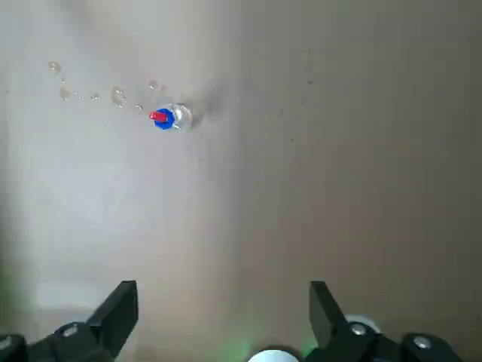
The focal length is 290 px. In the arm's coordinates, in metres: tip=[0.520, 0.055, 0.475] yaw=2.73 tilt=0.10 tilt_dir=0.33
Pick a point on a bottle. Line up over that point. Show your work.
Bottle: at (175, 116)
Going straight down, the gripper lands at: (255, 166)
Gap right in the image ≈ -0.139 m
Gap up in the image ≈ 0.104 m
Image right, in the arm's axes = (cos(yaw), sin(yaw)) = (cos(2.73), sin(2.73)) = (-0.916, 0.400)
Image up, in the arm's axes = (-sin(yaw), cos(yaw)) = (-0.400, -0.916)
Move = gap right × image right + gap up × image up = -0.139 × (-0.916, 0.400) + 0.104 × (-0.400, -0.916) = (0.086, -0.151) m
Target = tip + move = (0.520, 0.055) + (0.086, -0.151) = (0.606, -0.096) m
Distance to move = √(0.086² + (-0.151)²) = 0.174 m
Lined up already (within 0.02 m)? 0.174 ≥ 0.02, so no
